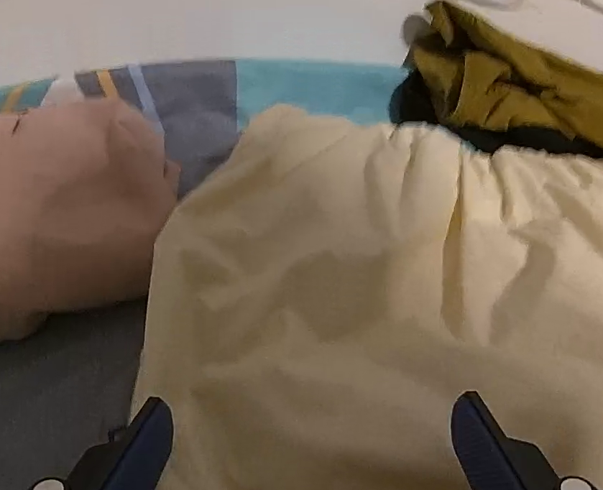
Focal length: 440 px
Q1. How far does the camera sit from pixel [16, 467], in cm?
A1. 12.6

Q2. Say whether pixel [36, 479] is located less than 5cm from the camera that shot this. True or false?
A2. False

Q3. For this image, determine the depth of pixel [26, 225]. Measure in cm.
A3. 17.9

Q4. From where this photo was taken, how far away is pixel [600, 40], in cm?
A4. 45.1

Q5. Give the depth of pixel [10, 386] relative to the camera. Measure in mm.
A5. 153

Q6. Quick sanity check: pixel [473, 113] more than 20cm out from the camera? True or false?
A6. True

